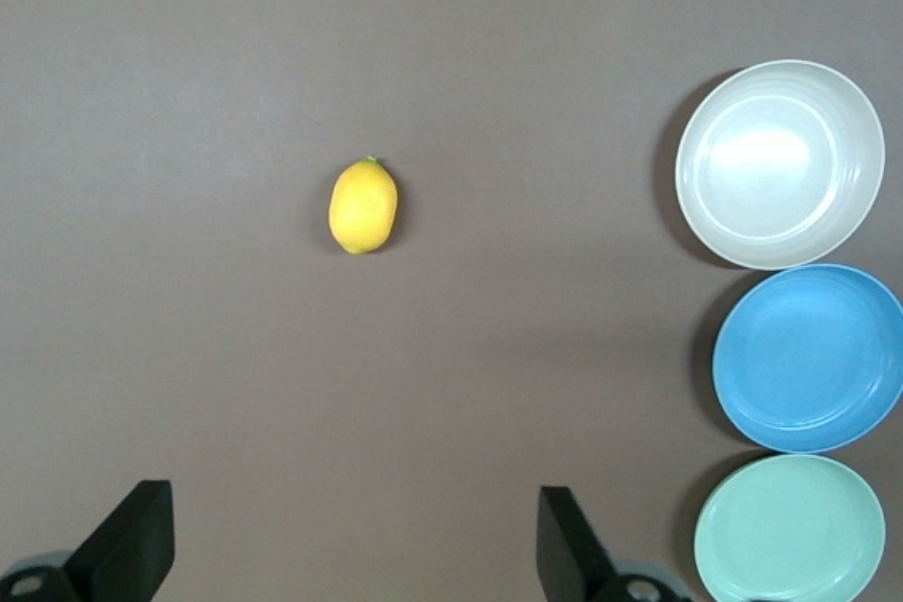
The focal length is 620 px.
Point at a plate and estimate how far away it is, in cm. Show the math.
Location: (809, 348)
Opposite edges: (807, 264), (807, 452)
Span in the image = 452 - 264 = 188 px
Physical span ≈ 20.0 cm
Depth = focal length * physical span / span in the image = 620 * 20.0 / 188 = 66.0 cm
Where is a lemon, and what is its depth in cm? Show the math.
Location: (364, 202)
Opposite edges: (353, 253), (373, 158)
Span in the image = sqrt((373 - 353)^2 + (253 - 158)^2) = 97 px
Physical span ≈ 9.2 cm
Depth = focal length * physical span / span in the image = 620 * 9.2 / 97 = 58.8 cm
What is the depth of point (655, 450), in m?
0.66
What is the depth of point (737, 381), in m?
0.64
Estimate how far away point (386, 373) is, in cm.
65.3
